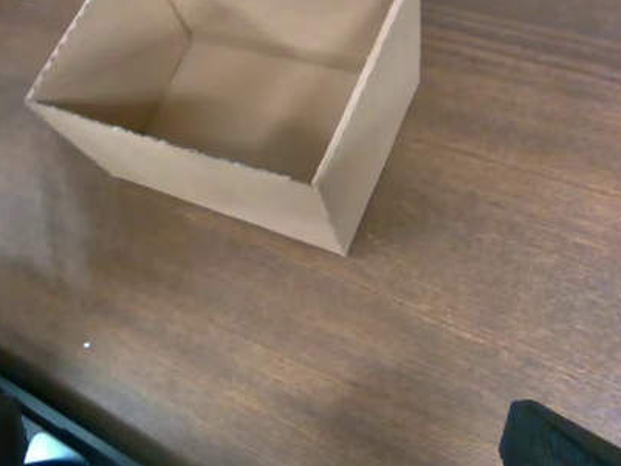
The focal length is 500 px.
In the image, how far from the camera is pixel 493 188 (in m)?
0.316

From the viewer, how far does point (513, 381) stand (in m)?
0.279

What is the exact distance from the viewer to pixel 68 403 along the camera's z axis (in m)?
0.325

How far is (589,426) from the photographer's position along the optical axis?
266 millimetres

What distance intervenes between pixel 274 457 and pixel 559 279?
0.190 metres

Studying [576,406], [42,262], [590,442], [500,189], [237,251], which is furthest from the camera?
[42,262]

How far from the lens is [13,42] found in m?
0.451

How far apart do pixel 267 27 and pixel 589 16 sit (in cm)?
21.0

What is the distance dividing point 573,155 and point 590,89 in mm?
47

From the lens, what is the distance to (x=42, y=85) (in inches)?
11.22

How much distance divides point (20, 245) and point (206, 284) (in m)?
0.165

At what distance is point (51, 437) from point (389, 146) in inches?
11.09

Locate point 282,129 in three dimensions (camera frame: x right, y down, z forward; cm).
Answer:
(-2.1, -7.4, 36.0)

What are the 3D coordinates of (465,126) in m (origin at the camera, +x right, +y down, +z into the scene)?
(0.098, -0.068, 0.332)

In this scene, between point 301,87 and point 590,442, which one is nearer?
point 590,442

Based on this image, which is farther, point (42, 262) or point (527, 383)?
point (42, 262)

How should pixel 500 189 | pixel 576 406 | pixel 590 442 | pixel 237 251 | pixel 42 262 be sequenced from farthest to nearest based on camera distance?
pixel 42 262 → pixel 237 251 → pixel 500 189 → pixel 576 406 → pixel 590 442

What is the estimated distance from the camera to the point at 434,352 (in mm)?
292

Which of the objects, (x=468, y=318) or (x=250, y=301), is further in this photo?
(x=250, y=301)

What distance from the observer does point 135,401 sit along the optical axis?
1.039 ft

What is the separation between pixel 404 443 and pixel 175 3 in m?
0.336

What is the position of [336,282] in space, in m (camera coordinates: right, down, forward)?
(0.015, 0.031, 0.316)

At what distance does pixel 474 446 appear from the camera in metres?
0.272
